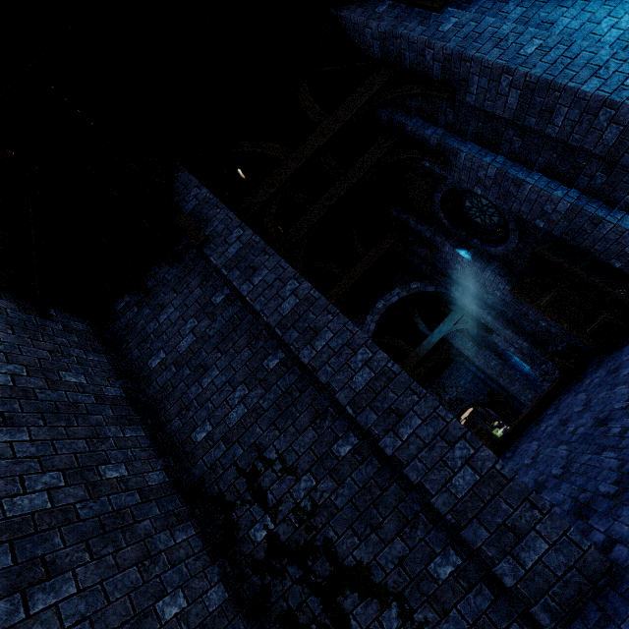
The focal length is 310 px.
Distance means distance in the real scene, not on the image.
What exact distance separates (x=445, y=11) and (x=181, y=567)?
913 centimetres

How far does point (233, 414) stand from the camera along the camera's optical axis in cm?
459

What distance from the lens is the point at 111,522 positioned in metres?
3.25

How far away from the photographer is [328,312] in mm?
4336

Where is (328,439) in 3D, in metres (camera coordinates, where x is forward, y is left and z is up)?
(4.08, -0.18, -1.63)

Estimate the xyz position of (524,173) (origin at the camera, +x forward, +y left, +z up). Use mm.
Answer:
(6113, -4079, 2741)

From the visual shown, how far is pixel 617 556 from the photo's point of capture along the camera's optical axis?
2861 mm

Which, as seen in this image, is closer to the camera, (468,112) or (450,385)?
(468,112)

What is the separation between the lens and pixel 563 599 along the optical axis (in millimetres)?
2787

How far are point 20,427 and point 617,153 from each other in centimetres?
829

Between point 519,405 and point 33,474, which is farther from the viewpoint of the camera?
point 519,405

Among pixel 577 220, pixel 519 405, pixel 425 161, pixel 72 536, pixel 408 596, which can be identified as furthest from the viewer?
pixel 519 405

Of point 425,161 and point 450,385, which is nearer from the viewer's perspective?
point 425,161

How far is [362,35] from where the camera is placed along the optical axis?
6.35 m

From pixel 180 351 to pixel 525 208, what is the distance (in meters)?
7.32

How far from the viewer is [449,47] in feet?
17.1

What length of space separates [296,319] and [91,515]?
120 inches

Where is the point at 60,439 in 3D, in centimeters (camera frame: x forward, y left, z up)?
(353, 285, -141)

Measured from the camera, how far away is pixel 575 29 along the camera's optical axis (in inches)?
194

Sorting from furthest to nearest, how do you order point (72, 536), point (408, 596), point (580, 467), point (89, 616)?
1. point (580, 467)
2. point (408, 596)
3. point (72, 536)
4. point (89, 616)

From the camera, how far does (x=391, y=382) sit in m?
3.79

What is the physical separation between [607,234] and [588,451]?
12.3 feet

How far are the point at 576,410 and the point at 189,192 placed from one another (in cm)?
893
